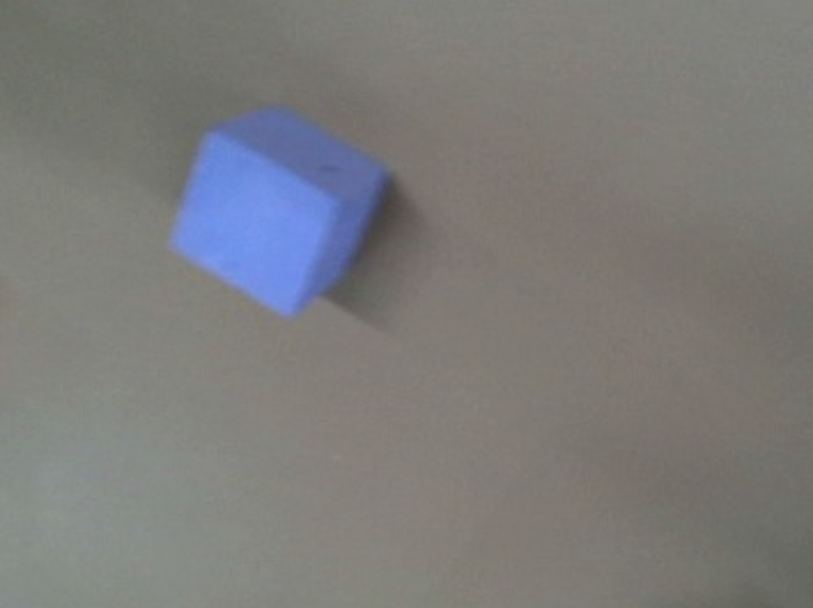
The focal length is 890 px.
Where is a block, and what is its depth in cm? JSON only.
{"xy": [283, 196], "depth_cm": 36.7}
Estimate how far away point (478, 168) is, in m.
0.40
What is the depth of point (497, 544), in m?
0.48
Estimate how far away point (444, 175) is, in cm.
40.7
